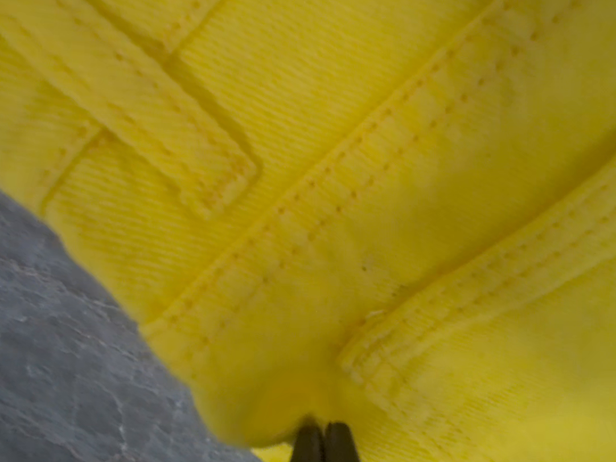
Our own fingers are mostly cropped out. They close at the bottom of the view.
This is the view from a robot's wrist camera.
- the cloth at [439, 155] side relative to gripper (left/right): Right
- TCP vertical move in camera frame for the cloth: Up
- remaining stroke from fingertips to the cloth: 0.8 in
